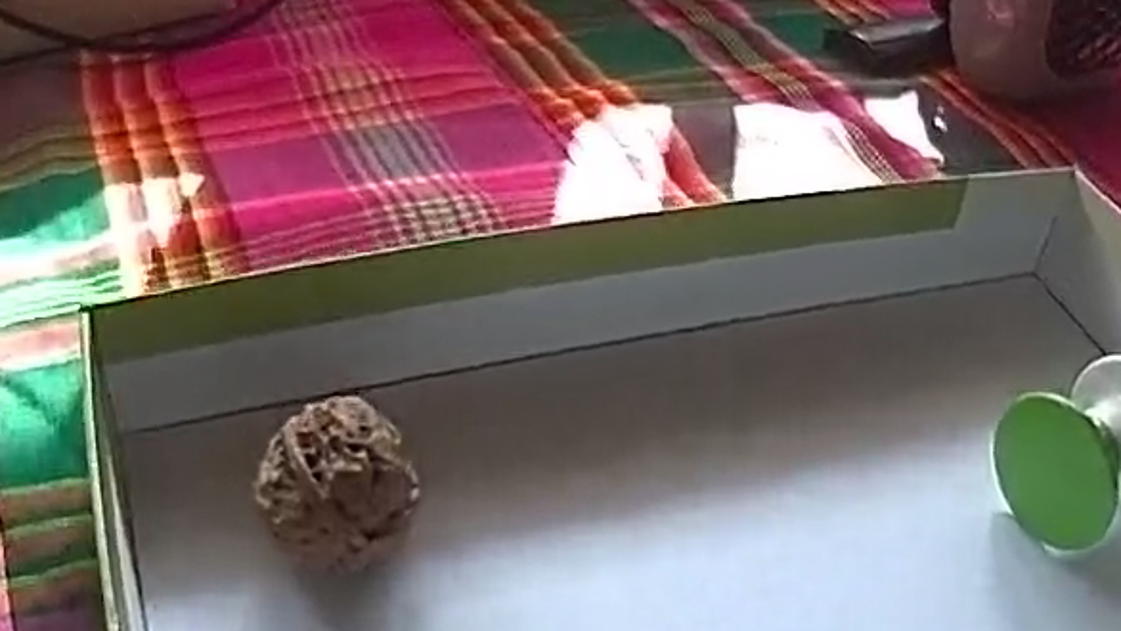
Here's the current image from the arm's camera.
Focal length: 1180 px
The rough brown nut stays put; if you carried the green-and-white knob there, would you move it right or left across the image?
left

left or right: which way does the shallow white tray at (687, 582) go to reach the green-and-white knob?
right

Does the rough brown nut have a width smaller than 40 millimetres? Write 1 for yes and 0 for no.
1

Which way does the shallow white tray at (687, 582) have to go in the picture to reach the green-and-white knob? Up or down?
up

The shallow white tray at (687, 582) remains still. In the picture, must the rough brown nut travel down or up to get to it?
down

